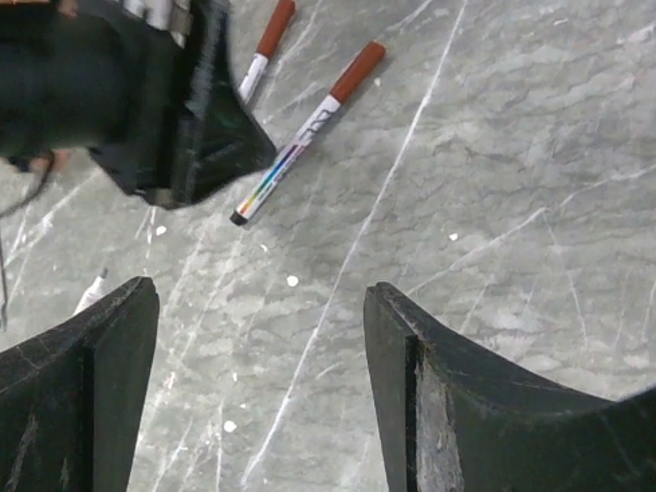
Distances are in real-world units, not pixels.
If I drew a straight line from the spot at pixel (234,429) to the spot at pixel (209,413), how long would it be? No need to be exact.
20 mm

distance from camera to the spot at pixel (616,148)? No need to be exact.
294 mm

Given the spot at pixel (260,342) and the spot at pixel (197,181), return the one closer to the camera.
The spot at pixel (197,181)

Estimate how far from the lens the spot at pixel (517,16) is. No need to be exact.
327 mm

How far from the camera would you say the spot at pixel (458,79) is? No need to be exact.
334 mm

